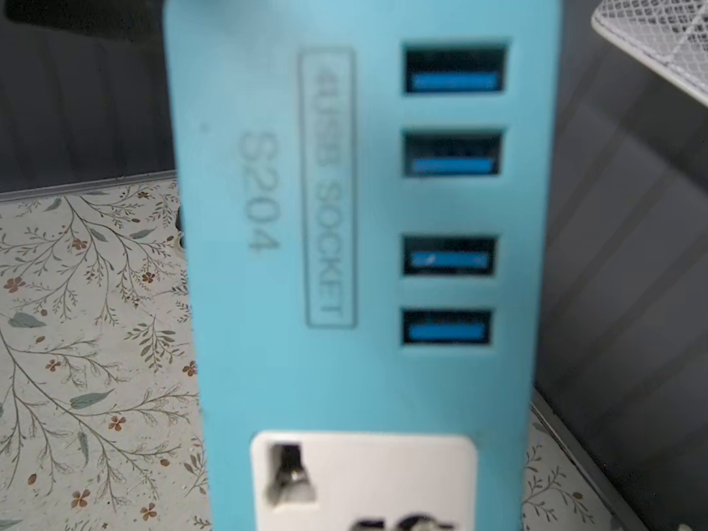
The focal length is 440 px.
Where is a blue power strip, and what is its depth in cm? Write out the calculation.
Pixel: (364, 49)
Endpoints: (192, 305), (537, 305)
Size in the image = 537 - 192 = 345 px
Real size ≈ 4.4 cm
Distance = focal length * real size / size in the image = 440 * 4.4 / 345 = 5.6 cm
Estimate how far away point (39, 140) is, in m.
0.56
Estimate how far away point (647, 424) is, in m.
0.45
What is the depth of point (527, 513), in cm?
43.3
